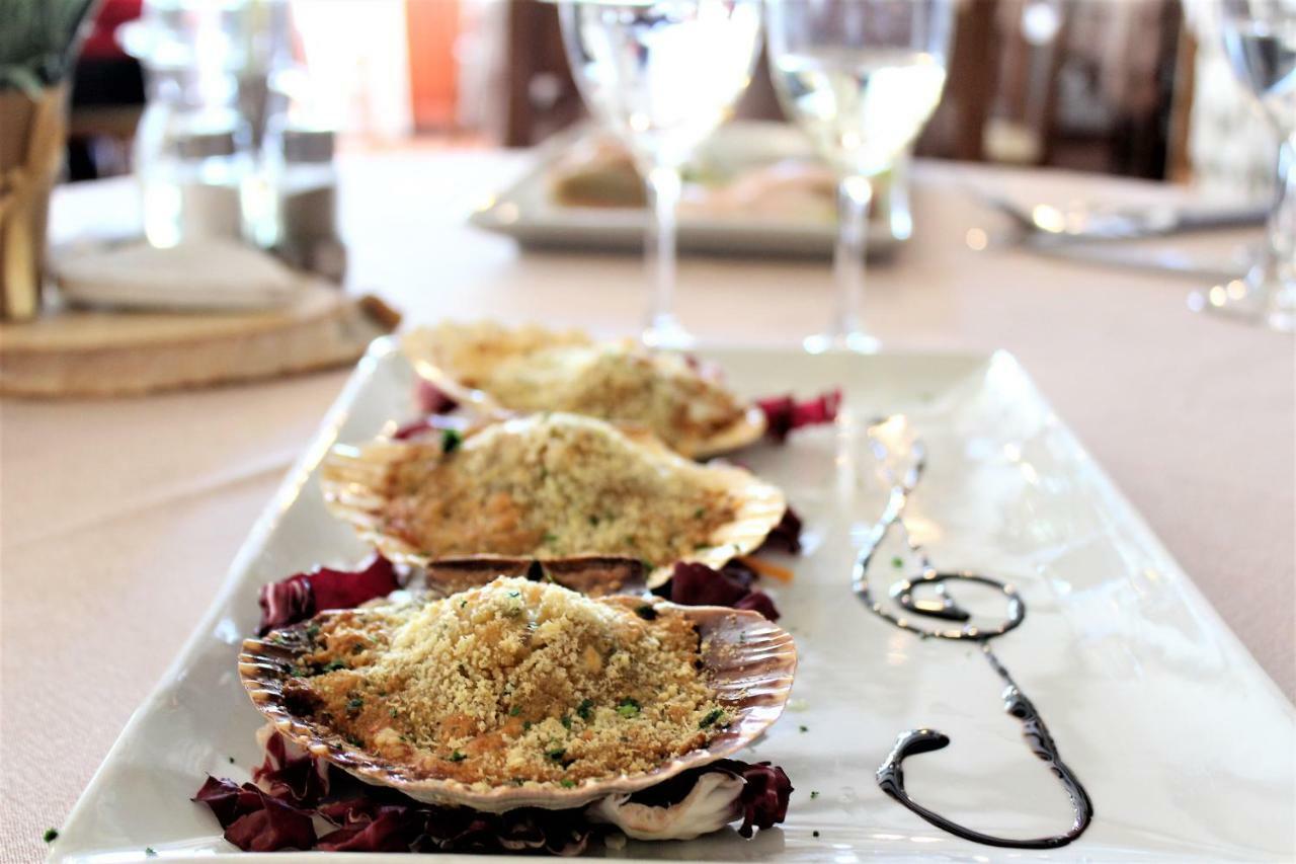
How long would a straight line from the white serving platter at pixel column 695, row 230 to the scallop shell at pixel column 725, row 659 be? [metres] Reply in plain English.
Answer: The 3D distance between the white serving platter at pixel column 695, row 230 and the scallop shell at pixel column 725, row 659 comes to 0.561 m.
whether the wine glass stem at pixel column 662, row 249 is farther from the viewer than the scallop shell at pixel column 725, row 659
Write 1 for yes and 0 for no.
Answer: 1
From the baked scallop at pixel column 522, row 691, how far is the wine glass stem at pixel column 662, row 249? [metres] Reply in plain English.
Answer: The straight-line distance between the baked scallop at pixel column 522, row 691 and the wine glass stem at pixel column 662, row 249 is 0.401 m.
Estimate the true distance between the surface at column 1276, row 551 and the surface at column 1238, row 226. [metres] Reply in plain English.
Answer: The distance of the surface at column 1276, row 551 from the surface at column 1238, row 226 is about 0.514 m.
What's the distance to the baked scallop at pixel column 522, row 691 from the camera position? [metres] Reply in plain English.
Answer: As far as I can tell, the baked scallop at pixel column 522, row 691 is 0.435 m from the camera.
